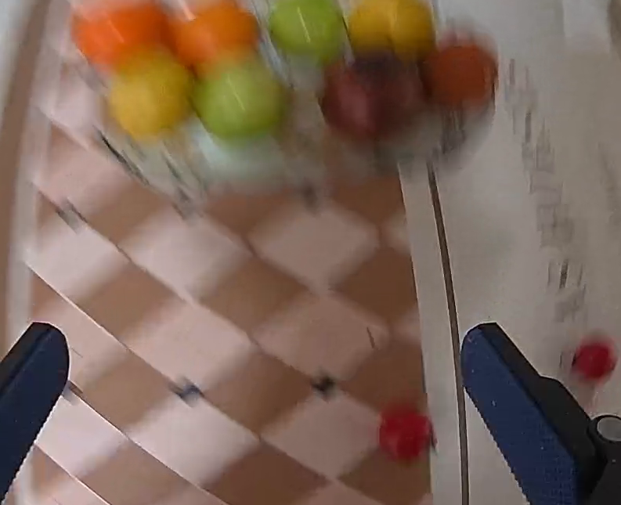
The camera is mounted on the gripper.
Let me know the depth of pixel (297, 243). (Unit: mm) 309
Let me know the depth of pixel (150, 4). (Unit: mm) 273
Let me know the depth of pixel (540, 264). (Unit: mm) 308
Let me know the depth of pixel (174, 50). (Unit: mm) 289
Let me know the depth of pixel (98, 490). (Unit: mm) 262
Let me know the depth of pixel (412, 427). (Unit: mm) 259
